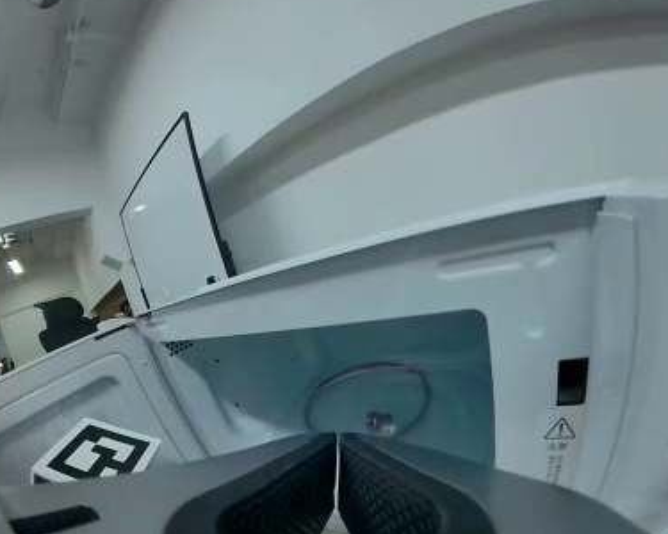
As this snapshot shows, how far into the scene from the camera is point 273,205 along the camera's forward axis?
4.058ft

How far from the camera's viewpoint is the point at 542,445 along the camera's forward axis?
0.288ft

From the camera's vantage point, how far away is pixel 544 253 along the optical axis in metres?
0.079

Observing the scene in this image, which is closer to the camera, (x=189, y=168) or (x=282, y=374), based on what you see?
(x=282, y=374)

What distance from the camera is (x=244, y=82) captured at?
990 mm

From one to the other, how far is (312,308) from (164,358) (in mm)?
207

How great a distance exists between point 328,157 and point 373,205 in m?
0.263

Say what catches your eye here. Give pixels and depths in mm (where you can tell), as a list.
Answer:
- round disc (374, 392): 362 mm
- open door (72, 396)

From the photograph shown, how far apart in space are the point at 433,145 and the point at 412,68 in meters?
0.247

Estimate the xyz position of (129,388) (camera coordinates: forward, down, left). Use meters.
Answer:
(0.210, 0.110, 0.201)

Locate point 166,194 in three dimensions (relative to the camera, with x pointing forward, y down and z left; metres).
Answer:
(1.221, -0.372, 0.817)

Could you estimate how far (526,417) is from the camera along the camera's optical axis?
0.091 meters

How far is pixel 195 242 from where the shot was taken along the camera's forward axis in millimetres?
1141

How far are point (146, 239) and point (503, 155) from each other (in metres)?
1.805

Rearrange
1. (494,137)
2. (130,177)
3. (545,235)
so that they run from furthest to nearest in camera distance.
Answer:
1. (130,177)
2. (494,137)
3. (545,235)

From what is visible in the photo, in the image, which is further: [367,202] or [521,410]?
[367,202]

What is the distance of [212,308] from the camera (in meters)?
0.176

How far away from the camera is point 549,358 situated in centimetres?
8.3
